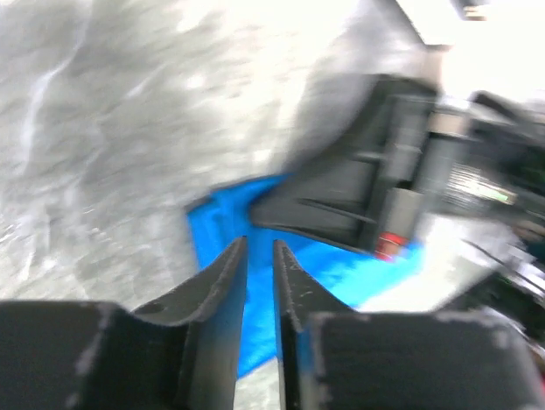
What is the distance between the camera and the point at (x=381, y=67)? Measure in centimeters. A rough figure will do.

Around 26 centimeters.

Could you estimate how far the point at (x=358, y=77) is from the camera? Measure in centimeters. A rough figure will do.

About 25 centimeters from the camera.

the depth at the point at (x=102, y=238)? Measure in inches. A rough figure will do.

7 inches.

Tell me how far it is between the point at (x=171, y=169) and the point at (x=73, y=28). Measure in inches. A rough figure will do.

approx 3 inches

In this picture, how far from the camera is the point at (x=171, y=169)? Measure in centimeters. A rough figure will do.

Somewhere near 19 centimeters.

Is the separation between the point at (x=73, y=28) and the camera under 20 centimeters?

Yes.

